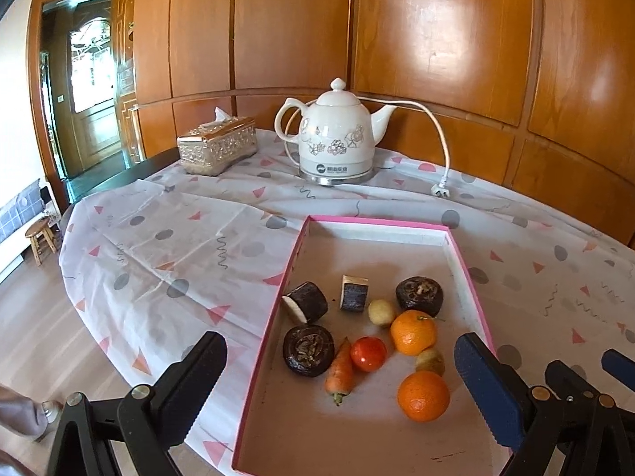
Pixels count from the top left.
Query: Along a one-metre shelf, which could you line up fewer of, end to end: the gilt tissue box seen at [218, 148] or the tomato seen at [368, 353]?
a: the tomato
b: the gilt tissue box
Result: b
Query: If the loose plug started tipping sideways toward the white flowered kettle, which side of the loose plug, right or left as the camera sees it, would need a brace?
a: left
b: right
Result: a
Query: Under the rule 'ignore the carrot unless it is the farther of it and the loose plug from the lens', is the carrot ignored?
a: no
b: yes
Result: b
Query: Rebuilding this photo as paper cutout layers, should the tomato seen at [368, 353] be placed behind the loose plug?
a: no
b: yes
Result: a
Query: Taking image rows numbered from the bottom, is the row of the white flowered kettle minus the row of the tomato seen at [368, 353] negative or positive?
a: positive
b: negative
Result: a
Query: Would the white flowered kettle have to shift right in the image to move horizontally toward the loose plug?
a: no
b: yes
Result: b
